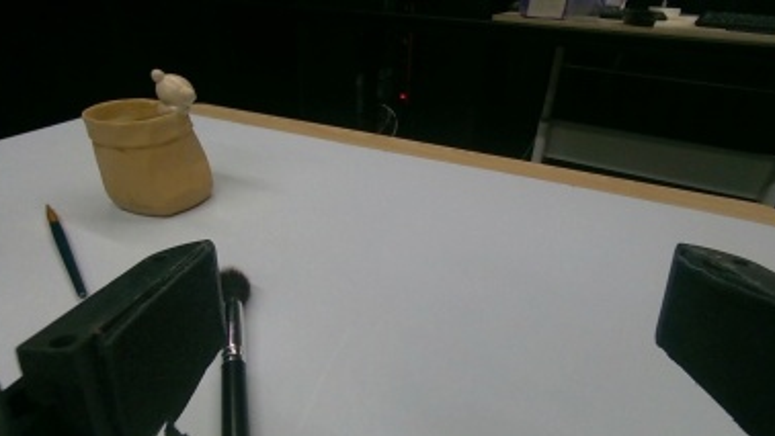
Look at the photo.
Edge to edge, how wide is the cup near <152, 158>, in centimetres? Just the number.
7.8
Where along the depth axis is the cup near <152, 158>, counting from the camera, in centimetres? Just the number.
33.7
